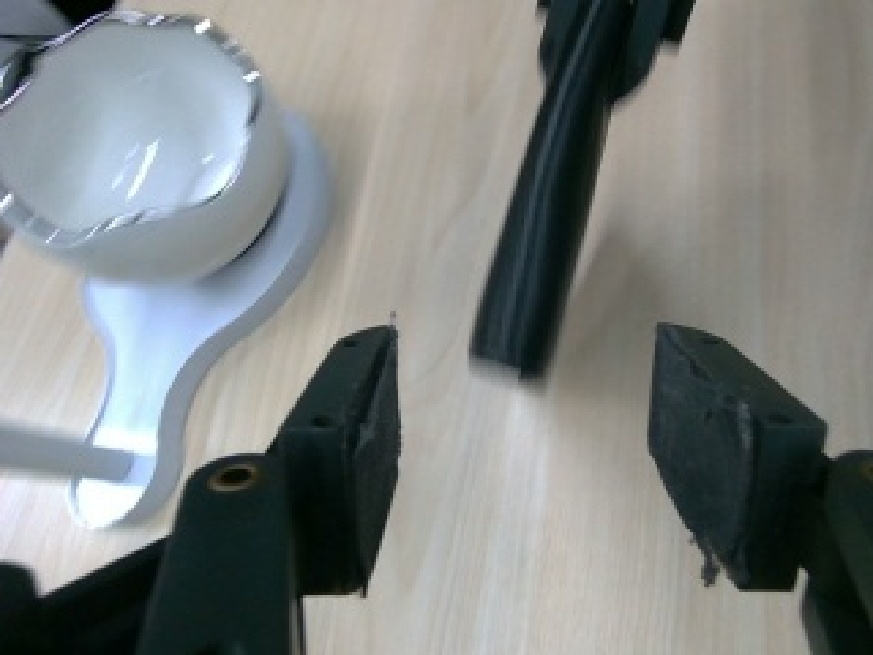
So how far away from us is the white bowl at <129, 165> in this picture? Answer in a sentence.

The white bowl at <129, 165> lies at roughly 31.7 cm from the camera.

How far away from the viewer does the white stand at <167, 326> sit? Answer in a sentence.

The white stand at <167, 326> lies at roughly 31.5 cm from the camera.

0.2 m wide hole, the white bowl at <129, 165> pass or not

Yes.

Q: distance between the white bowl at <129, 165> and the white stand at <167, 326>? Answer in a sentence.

distance from the white bowl at <129, 165> to the white stand at <167, 326> is roughly 9.0 cm

